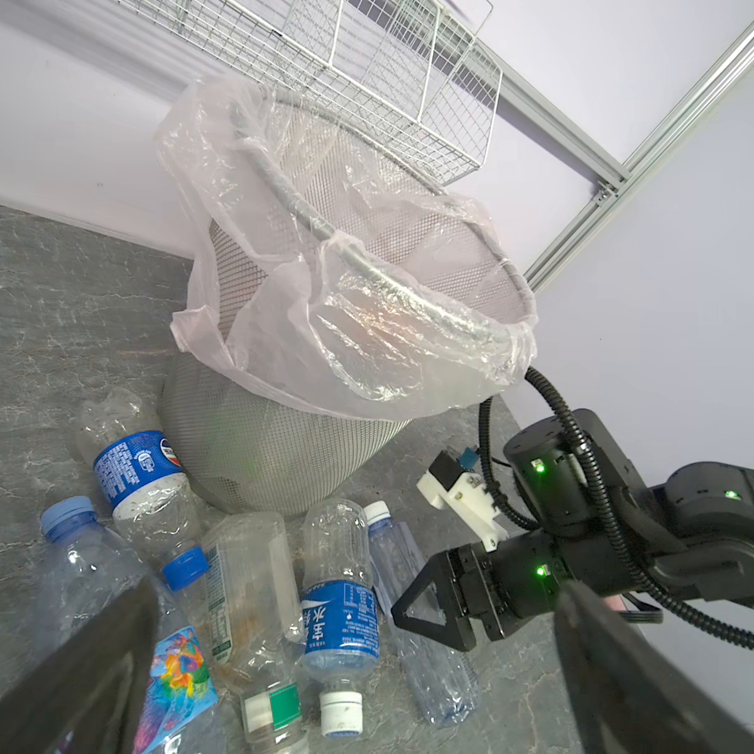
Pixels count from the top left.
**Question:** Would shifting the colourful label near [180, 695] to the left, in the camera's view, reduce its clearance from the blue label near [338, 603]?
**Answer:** No

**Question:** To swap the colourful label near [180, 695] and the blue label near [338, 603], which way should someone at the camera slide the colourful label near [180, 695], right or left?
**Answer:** Right

